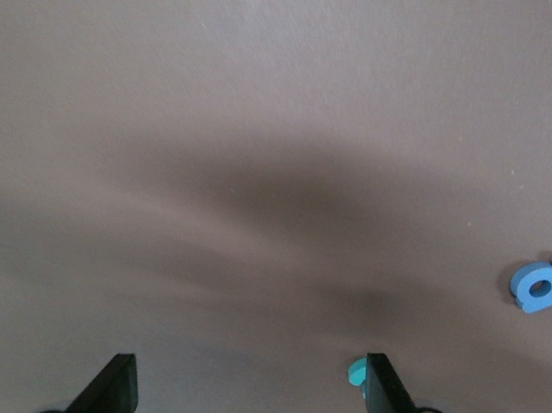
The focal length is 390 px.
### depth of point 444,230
0.201 meters

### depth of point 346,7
0.174 meters

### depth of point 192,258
0.210 meters

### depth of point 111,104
0.189 meters

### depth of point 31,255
0.214 meters

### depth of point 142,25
0.179 meters

